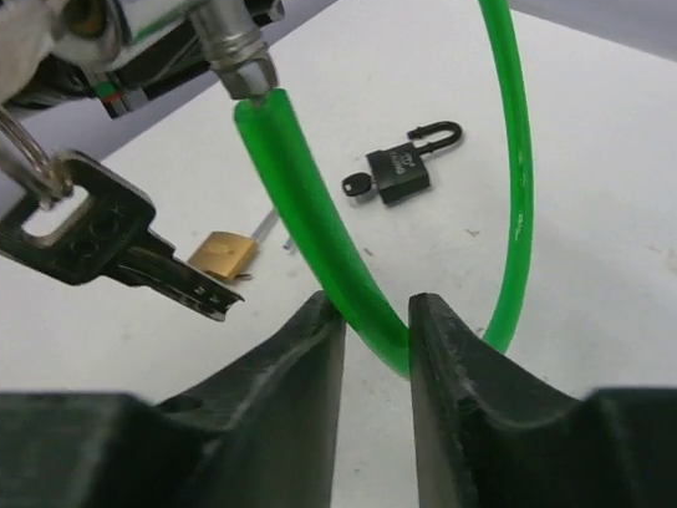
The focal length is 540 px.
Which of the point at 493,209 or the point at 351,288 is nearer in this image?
the point at 351,288

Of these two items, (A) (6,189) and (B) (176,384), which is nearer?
(B) (176,384)

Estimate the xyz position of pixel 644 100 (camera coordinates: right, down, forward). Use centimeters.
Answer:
(28.9, -14.5, 48.1)

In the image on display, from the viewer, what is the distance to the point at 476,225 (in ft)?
1.500

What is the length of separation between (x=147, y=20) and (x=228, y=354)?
15.41 inches

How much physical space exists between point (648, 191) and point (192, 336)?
1.333 feet

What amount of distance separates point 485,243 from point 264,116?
1.200ft

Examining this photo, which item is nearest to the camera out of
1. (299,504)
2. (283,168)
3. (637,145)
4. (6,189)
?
(299,504)

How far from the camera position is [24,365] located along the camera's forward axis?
529mm

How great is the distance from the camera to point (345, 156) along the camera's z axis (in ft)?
1.852

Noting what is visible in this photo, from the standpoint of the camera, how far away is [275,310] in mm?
472

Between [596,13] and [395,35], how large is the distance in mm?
240

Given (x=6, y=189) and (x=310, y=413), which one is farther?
(x=6, y=189)

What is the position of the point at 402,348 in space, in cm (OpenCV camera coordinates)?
(1.6, 2.3, 13.2)

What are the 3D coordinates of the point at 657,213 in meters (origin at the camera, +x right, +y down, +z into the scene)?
(0.254, -0.032, 0.407)

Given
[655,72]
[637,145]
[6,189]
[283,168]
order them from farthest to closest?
[6,189], [655,72], [637,145], [283,168]

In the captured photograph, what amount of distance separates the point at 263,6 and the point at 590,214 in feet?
1.102

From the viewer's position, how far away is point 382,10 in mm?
722

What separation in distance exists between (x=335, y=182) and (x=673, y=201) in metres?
0.305

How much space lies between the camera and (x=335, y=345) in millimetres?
131

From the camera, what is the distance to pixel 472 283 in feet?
1.396

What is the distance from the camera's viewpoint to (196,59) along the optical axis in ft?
0.590

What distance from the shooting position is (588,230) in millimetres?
419
